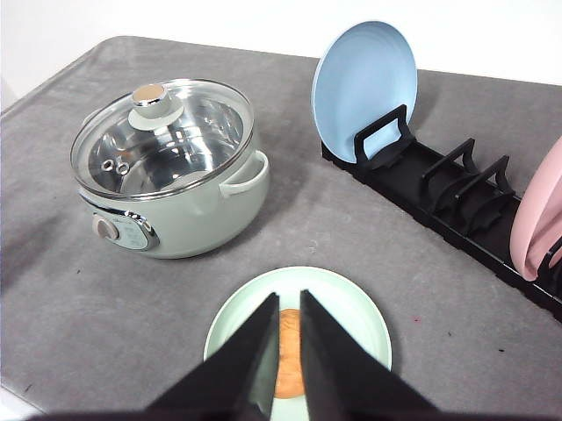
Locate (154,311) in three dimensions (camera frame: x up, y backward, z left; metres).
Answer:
(-0.129, -0.502, 0.168)

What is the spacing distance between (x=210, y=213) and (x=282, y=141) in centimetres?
26.3

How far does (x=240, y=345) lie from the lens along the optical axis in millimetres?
80

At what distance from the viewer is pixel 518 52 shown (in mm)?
706

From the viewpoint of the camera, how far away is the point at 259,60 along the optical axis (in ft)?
2.943

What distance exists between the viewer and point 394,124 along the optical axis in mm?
630

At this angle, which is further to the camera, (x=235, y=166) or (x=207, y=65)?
(x=207, y=65)

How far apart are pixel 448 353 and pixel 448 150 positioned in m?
0.333

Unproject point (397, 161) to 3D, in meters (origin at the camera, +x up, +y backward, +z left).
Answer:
(0.074, -0.619, -0.169)

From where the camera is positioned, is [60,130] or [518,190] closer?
[518,190]

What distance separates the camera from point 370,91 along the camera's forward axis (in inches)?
24.01

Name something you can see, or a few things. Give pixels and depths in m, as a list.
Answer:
- black rack [457, 197]: 0.477 m
- blue plate [364, 88]: 0.604 m

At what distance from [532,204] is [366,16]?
558 millimetres

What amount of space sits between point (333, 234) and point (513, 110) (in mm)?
401

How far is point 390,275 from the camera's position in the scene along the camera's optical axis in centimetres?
49.9

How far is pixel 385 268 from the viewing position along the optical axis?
50.6cm

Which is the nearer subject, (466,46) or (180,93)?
(180,93)

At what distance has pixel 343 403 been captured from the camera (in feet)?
0.205
